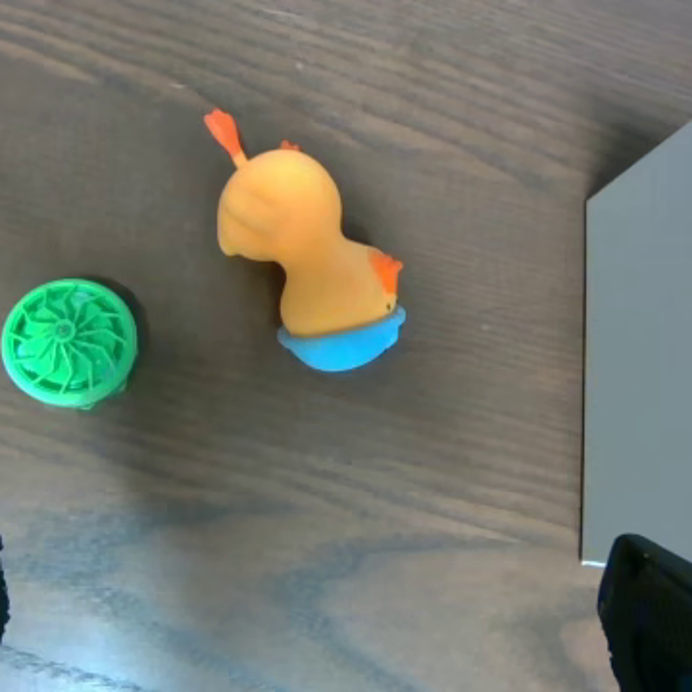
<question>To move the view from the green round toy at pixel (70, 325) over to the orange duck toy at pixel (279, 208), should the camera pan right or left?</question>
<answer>right</answer>
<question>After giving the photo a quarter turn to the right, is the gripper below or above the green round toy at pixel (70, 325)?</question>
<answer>below</answer>
